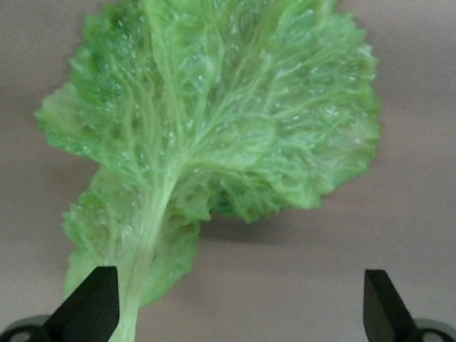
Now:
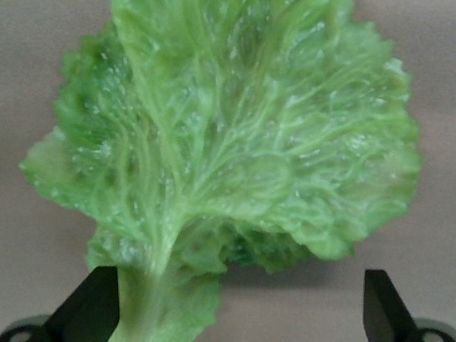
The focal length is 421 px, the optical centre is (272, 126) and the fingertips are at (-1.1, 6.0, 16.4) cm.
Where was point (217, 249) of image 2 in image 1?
[205, 200]
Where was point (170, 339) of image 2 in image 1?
[154, 284]
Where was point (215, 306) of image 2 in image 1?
[193, 255]
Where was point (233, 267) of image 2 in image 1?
[216, 217]
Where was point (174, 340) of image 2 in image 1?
[157, 285]
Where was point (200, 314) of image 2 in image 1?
[182, 261]
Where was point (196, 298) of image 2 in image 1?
[180, 246]
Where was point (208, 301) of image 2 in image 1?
[189, 249]
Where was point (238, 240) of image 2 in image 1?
[222, 194]
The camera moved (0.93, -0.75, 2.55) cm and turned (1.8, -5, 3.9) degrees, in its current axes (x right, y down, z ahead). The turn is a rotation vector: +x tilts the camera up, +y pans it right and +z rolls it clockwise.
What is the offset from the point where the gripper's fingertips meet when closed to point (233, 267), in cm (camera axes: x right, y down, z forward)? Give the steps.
In image 1: (216, 217)
Lens distortion: small
With the camera's turn undone = (216, 217) rotated by (-1.8, 5, -3.9) degrees = (260, 233)
Shift in y = 233 - 267 = -34 px
Pixels from centre = 233 - 126 = 107 px
Depth = (focal length * move down - pixels from centre * move ahead) / shift = (421 * (-0.75) - 107 * 2.55) / (-34) = (-315.75 - 272.85) / (-34) = -588.6 / (-34) = 17.3 cm
Right of the camera = (x - centre x) * depth / focal length = (233 - 272) * 17.3 / 421 = -1.6 cm
Down from the camera = (y - centre y) * depth / focal length = (267 - 126) * 17.3 / 421 = 5.8 cm
From the fingertips = (right, down, depth) - fingertips = (-1.6, 5.8, 17.3) - (-1.1, 6.0, 16.4) = (-0.5, -0.2, 0.9) cm
Between the fingers? maybe
